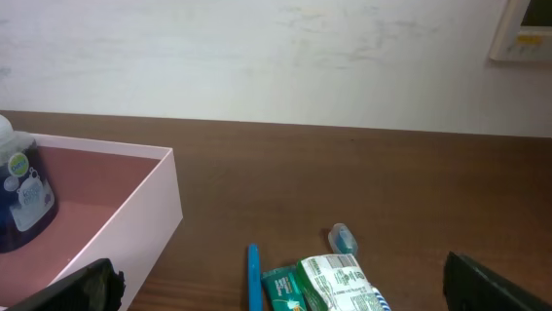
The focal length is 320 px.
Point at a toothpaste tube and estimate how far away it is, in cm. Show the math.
Location: (282, 291)
Endpoints: (273, 309), (303, 299)
Size in pixels = √((303 − 273)² + (309 − 299)²) = 32 px
True size ≈ 2.6 cm
Depth = focal length × true size / size in pixels = 320 × 2.6 / 32 = 26.0 cm
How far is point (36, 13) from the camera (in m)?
0.556
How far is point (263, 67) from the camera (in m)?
0.573
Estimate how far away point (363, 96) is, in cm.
58.4
